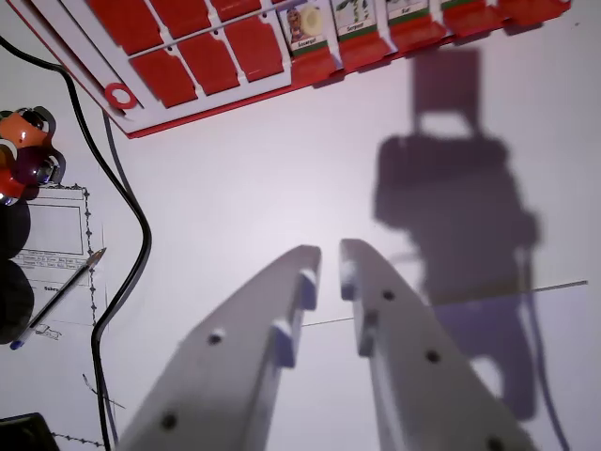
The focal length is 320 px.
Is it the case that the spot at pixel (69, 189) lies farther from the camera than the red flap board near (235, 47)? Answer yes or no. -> yes
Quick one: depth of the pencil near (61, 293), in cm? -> The pencil near (61, 293) sits about 28.3 cm away.
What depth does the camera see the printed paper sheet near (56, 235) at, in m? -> It's roughly 0.278 m from the lens.
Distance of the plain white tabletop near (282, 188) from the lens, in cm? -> Close to 24.3 cm.
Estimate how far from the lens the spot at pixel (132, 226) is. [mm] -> About 266 mm.
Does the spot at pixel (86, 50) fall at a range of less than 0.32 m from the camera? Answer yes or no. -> yes
